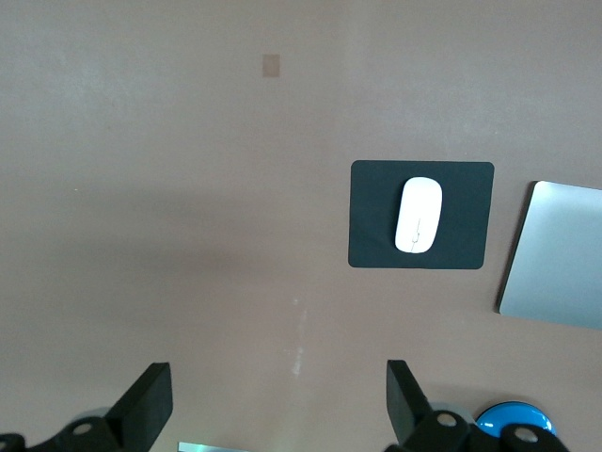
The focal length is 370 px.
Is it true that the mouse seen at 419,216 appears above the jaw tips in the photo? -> yes
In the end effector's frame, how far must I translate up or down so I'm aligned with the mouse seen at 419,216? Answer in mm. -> 50 up
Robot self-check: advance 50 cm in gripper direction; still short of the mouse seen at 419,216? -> no
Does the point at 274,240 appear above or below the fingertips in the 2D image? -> above
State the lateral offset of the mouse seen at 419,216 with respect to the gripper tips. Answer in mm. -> 179 to the right
